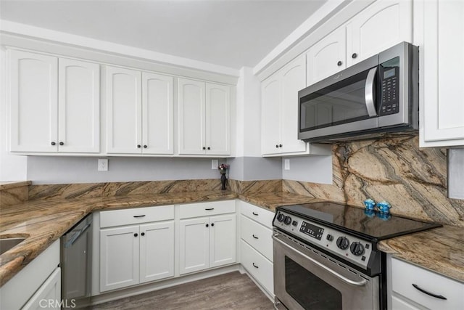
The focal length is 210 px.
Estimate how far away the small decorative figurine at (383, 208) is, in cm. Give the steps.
Endpoints: (376, 206), (391, 206)
True size ≈ 10.7 cm
Size in pixels = 391 - 376 = 15 px
Distance = focal length * true size / size in pixels = 210 * 10.7 / 15 = 149.8 cm
